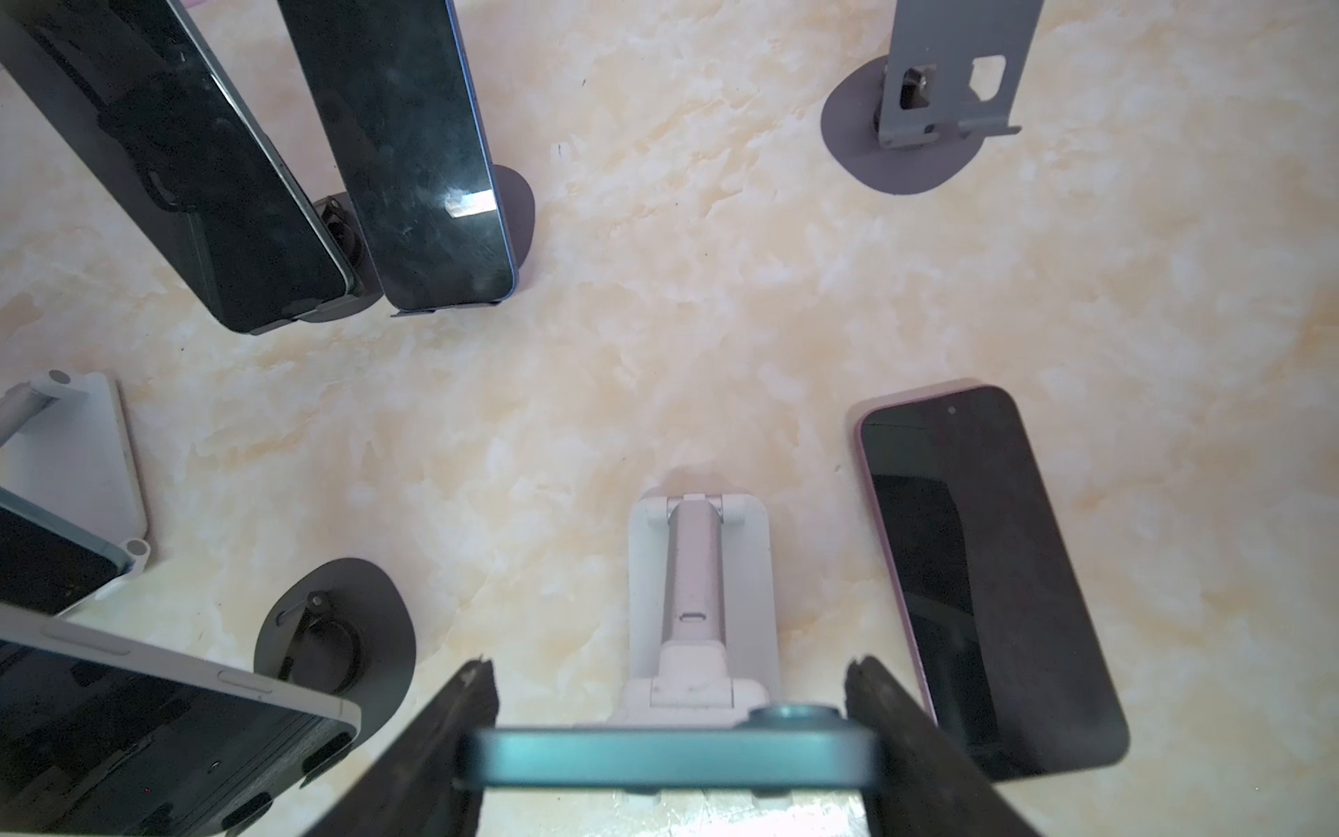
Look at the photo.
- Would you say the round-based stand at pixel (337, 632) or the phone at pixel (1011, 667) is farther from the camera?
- the round-based stand
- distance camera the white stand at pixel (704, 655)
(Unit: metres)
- roughly 0.15 metres
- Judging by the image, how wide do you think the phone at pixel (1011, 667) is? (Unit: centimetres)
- roughly 7 centimetres
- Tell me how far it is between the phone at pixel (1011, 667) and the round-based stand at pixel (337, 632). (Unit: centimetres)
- roughly 30 centimetres
